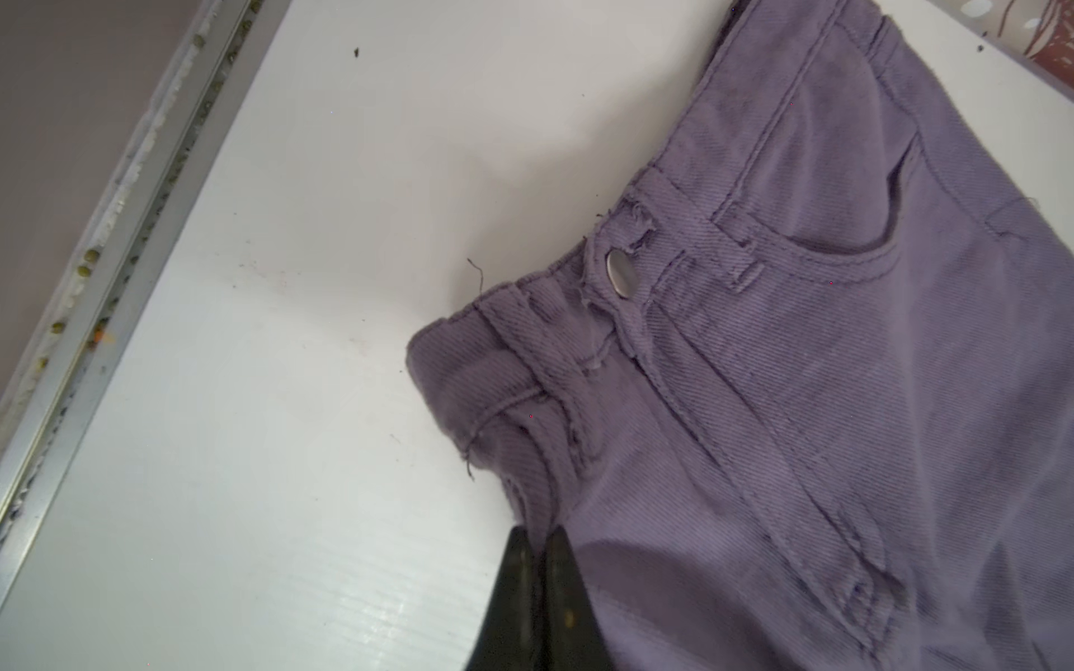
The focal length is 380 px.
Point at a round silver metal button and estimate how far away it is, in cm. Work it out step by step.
Pixel: (620, 275)
Edges: (610, 251), (632, 296)
Span in the image = √((632 − 610)² + (296 − 251)²) = 50 px
Real span ≈ 1.8 cm
Distance = focal length × real span / span in the image = 380 × 1.8 / 50 = 13.7 cm
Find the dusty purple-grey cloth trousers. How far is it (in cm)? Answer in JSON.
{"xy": [814, 378], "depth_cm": 14.5}
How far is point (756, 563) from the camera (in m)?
0.145
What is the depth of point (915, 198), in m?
0.175
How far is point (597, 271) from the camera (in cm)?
13.7
